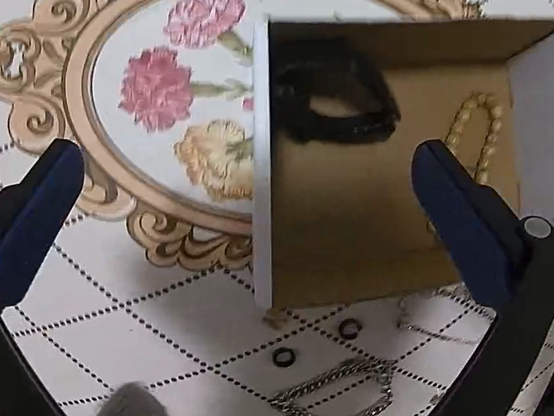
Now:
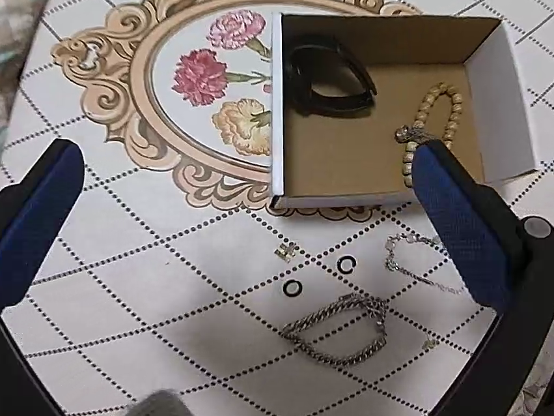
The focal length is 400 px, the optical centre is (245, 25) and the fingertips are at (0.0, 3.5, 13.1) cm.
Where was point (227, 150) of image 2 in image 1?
[195, 193]
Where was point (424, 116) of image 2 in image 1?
[457, 139]
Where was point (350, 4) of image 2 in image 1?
out of view
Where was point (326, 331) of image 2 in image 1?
[323, 396]
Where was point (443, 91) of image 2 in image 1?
[480, 104]
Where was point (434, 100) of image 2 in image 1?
[469, 116]
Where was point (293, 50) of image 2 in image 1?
[287, 68]
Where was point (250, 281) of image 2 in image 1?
[232, 350]
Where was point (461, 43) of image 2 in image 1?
[507, 41]
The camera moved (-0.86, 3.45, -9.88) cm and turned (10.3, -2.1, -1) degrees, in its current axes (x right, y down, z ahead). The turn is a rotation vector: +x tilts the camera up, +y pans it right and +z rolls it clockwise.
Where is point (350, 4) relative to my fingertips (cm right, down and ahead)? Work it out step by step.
Match in image 1: out of view, so can't triangulate
Estimated depth ≈ 34.9 cm
Right of the camera ≈ 9.4 cm
Down from the camera ≈ -1.8 cm
From the fingertips = (right, down, depth) - fingertips = (9.4, -1.8, 34.9) - (0.0, 3.5, 13.1) = (9.4, -5.3, 21.8) cm
Would closing now pinch that exact spot? no
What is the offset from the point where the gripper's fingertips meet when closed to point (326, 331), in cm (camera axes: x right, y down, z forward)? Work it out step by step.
Match in image 1: (323, 396)
Lens distortion: too large to triangulate
Estimated depth ≈ 21.1 cm
Right of the camera ≈ 5.5 cm
Down from the camera ≈ 20.9 cm
From the fingertips = (right, down, depth) - fingertips = (5.5, 20.9, 21.1) - (0.0, 3.5, 13.1) = (5.5, 17.4, 8.0) cm
Would closing now pinch that exact spot? no
